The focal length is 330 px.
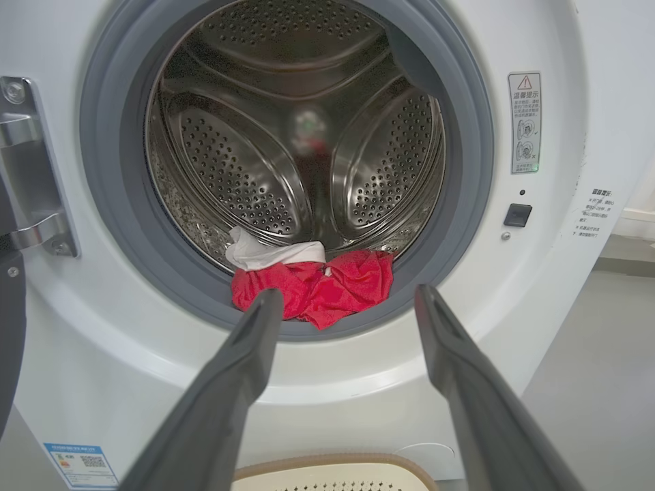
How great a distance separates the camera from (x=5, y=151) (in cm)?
23.8

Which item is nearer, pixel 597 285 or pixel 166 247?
pixel 166 247

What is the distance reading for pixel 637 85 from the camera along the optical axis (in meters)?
0.222

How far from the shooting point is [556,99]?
0.246m

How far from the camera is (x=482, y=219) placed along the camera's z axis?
301mm

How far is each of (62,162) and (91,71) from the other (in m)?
0.077

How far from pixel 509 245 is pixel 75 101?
14.64 inches

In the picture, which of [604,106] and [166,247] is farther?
[166,247]

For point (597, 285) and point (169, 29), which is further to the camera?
point (597, 285)

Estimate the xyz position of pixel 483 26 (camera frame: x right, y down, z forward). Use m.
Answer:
(0.109, -0.155, 0.228)

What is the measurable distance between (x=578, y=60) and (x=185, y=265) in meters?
0.375

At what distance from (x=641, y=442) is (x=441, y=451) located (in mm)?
562

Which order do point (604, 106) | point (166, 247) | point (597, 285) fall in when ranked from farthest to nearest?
point (597, 285)
point (166, 247)
point (604, 106)

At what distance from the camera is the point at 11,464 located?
0.456m

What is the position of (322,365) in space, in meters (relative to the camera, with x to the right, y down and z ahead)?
(-0.005, 0.137, 0.378)

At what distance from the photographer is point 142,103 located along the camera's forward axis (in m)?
0.270

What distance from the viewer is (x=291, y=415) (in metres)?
0.413

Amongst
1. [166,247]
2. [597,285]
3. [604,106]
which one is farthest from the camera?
[597,285]

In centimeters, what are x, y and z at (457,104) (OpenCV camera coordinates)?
(10.0, -10.9, 25.3)

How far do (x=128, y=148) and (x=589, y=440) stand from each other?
89.7cm

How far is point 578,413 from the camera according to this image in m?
0.658

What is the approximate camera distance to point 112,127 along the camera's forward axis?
0.254 meters

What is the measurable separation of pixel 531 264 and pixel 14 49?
17.15 inches
